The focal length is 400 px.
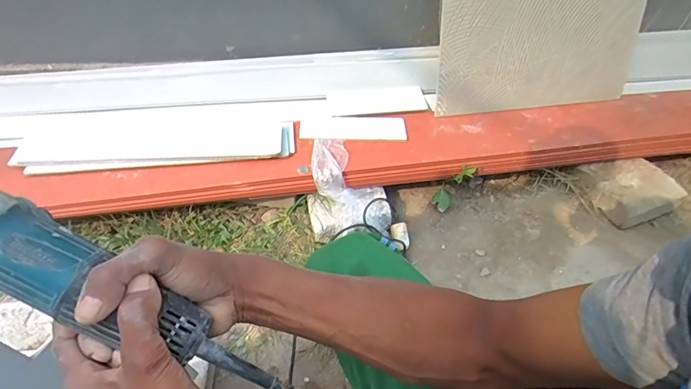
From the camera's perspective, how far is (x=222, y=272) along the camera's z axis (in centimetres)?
34.3

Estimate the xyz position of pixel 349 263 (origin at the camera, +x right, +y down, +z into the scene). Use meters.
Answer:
(0.005, 0.085, 0.489)

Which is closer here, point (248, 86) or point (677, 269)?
point (677, 269)

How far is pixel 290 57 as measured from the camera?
115.4 centimetres

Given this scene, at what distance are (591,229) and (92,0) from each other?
1.503 meters

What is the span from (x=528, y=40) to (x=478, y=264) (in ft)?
2.212

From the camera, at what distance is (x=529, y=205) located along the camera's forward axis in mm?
1184

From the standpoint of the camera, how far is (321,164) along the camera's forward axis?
979mm

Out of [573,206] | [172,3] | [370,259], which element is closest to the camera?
[370,259]

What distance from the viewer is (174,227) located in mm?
1030

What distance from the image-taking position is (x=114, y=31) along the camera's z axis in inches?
43.42

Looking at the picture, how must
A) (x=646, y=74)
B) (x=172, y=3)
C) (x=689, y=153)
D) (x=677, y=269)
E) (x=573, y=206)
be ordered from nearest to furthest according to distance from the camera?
(x=677, y=269), (x=172, y=3), (x=573, y=206), (x=689, y=153), (x=646, y=74)

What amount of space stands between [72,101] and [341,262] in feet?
3.311

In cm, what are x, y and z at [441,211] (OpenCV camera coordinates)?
(27.3, 4.7, 112.6)

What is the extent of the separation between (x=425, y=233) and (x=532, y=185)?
0.426 metres

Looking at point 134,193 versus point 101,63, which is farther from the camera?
point 101,63

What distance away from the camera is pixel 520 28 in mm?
1096

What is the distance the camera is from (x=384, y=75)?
1.215m

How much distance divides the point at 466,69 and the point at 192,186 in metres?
0.843

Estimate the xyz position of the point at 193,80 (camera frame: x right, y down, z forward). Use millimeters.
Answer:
(-444, -332, 1159)

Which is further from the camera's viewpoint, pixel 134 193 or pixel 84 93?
pixel 84 93

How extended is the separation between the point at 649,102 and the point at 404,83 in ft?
3.446

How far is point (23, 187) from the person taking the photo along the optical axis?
917mm
